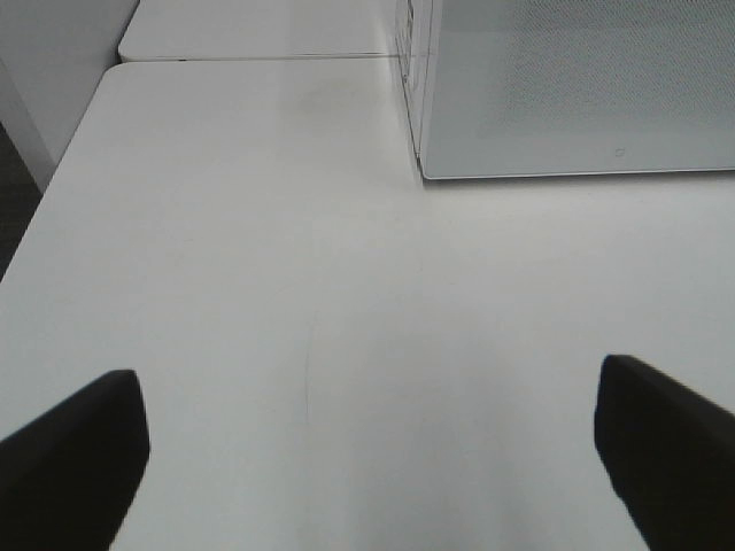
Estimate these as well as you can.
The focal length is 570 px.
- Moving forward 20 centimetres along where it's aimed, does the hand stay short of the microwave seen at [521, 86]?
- yes
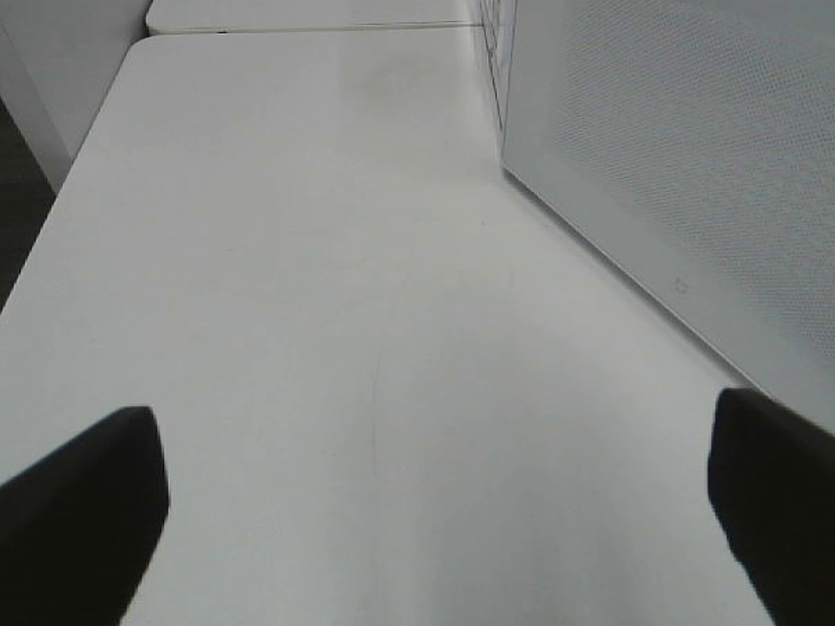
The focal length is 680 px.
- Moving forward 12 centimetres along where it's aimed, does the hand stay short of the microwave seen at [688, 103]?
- yes
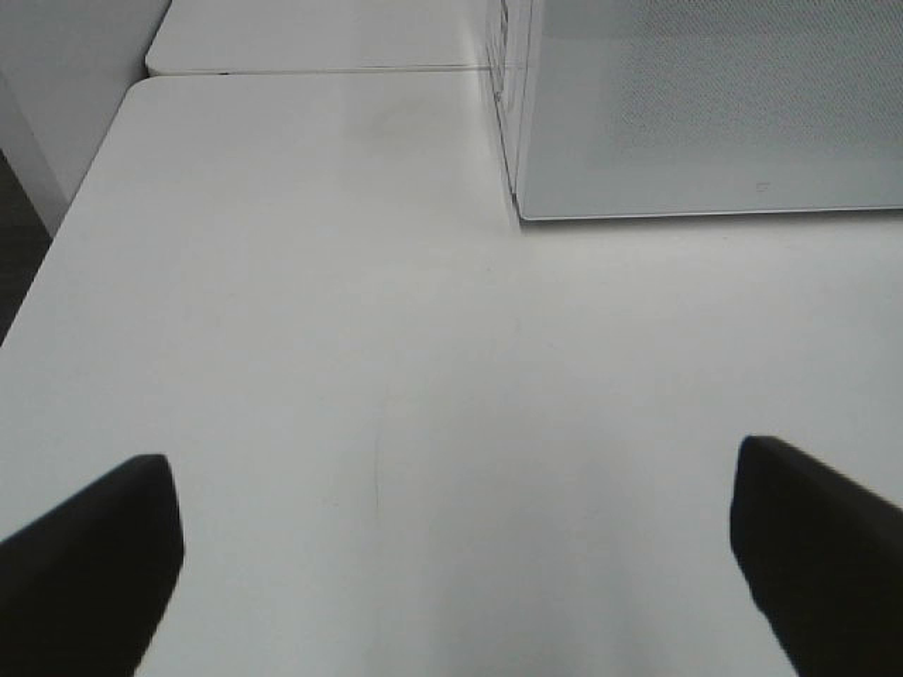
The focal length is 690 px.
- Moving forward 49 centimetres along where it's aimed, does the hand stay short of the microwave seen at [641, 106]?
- no
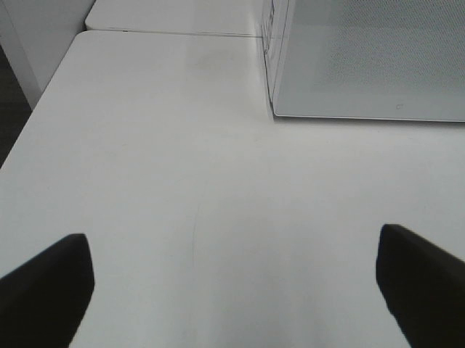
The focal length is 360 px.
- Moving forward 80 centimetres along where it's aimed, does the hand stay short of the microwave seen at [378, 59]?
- no
